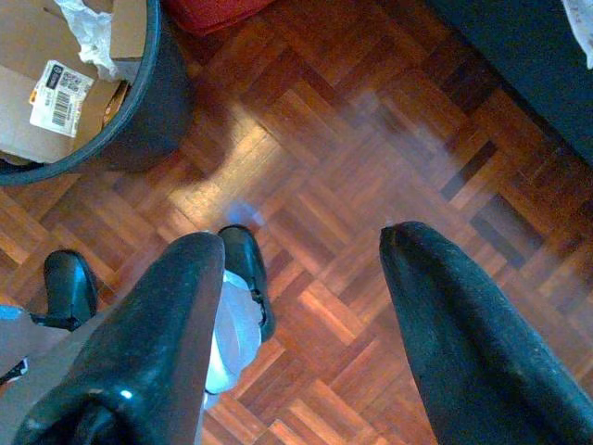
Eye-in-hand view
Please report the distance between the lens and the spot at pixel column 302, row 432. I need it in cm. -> 65.9 centimeters.
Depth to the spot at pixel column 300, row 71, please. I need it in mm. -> 622 millimeters.
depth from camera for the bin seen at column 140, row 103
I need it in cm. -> 34.7 centimeters.
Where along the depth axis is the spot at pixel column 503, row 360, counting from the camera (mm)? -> 56 millimeters.
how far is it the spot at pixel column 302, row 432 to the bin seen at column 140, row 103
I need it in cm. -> 59.1 centimeters.
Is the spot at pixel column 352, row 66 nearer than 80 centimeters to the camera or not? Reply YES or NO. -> YES.
